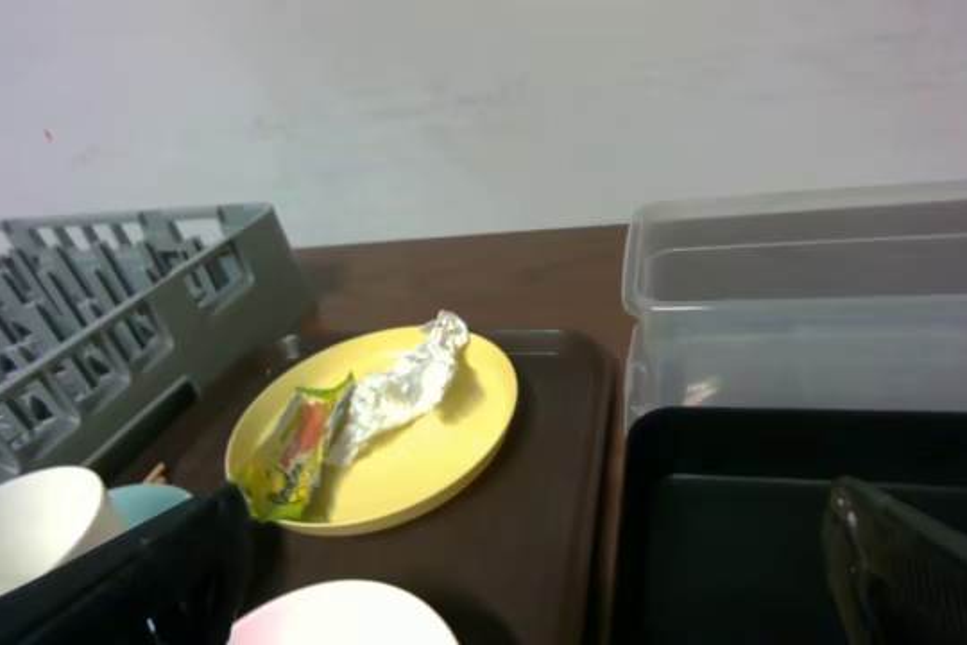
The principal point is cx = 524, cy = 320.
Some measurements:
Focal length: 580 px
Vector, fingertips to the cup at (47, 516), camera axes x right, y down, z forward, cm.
(-21.3, 5.3, 16.2)

